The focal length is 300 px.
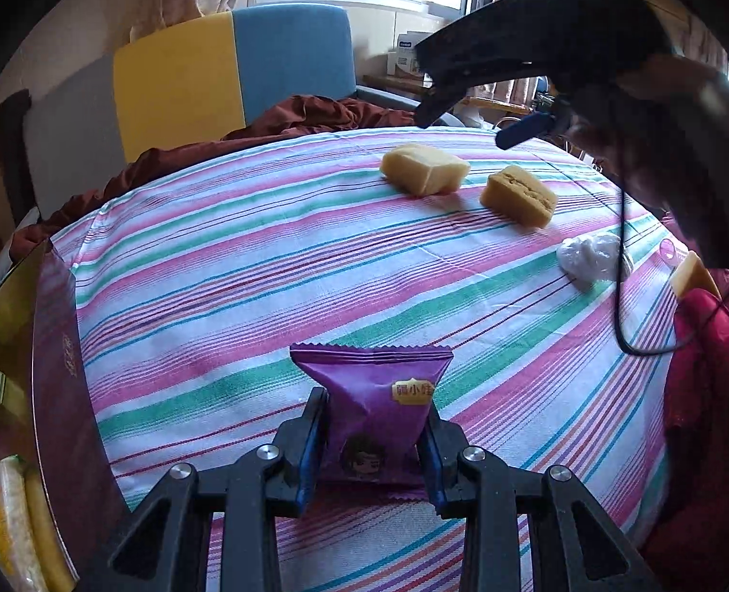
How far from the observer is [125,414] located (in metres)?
0.106

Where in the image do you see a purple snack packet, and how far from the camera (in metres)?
(378, 407), 0.083 metres

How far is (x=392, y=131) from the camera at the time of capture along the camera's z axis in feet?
1.355

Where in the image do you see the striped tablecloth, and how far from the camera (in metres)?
[227, 282], 0.175 metres

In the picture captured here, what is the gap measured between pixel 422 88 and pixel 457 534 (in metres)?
1.071

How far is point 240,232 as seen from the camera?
0.699 feet

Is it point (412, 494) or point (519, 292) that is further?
point (519, 292)

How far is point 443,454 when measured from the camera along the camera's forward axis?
0.243ft

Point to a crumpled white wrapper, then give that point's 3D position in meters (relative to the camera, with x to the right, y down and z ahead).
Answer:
[589, 261], at (0.176, -0.032, 0.181)

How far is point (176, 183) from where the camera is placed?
284 mm

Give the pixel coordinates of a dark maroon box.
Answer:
(59,392)

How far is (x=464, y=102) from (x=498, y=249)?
84.1 centimetres

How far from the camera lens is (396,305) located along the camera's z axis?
16.8 centimetres

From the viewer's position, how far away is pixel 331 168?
29.7cm

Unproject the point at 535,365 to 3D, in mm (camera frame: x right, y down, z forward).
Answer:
(96, 37, 141)

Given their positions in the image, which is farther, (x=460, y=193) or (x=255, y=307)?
(x=460, y=193)

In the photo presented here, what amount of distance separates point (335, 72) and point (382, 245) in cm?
87.6

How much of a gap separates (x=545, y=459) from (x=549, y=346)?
7.1 centimetres

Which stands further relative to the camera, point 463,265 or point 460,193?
point 460,193

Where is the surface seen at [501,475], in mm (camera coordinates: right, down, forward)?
(37, 47, 62)

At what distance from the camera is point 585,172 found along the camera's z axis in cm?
44.4
